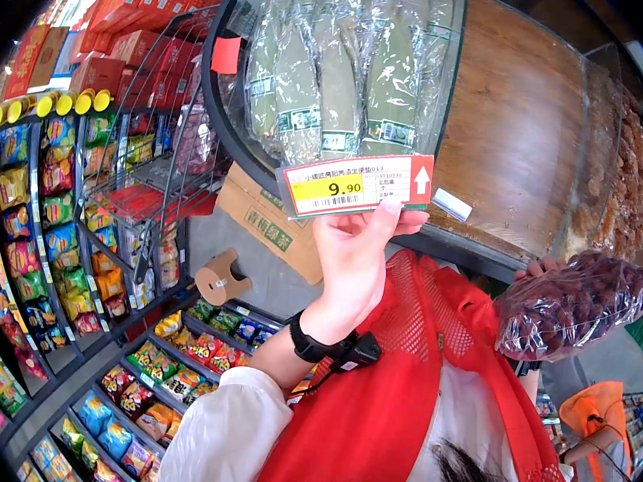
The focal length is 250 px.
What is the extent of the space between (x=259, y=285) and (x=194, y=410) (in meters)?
1.505

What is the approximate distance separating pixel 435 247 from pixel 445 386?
262mm

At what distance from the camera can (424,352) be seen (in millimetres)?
269

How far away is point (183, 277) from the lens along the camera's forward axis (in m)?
1.678

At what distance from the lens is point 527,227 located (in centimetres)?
47.7

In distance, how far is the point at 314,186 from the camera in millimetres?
159

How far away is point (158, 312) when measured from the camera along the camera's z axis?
1559 millimetres

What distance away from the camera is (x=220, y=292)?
140.3cm

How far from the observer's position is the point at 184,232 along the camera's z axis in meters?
1.602

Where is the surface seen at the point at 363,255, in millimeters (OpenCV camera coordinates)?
(28, 10, 166)

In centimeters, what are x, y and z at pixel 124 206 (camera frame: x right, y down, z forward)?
(-57.3, -11.1, 54.7)

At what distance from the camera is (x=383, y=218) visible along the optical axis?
0.522 feet

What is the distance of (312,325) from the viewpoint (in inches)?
8.94

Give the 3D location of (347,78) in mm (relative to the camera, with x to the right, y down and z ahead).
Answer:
(54, -356, 452)

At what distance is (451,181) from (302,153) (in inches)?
13.72

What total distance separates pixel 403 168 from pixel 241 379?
0.267 m

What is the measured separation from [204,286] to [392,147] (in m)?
1.396
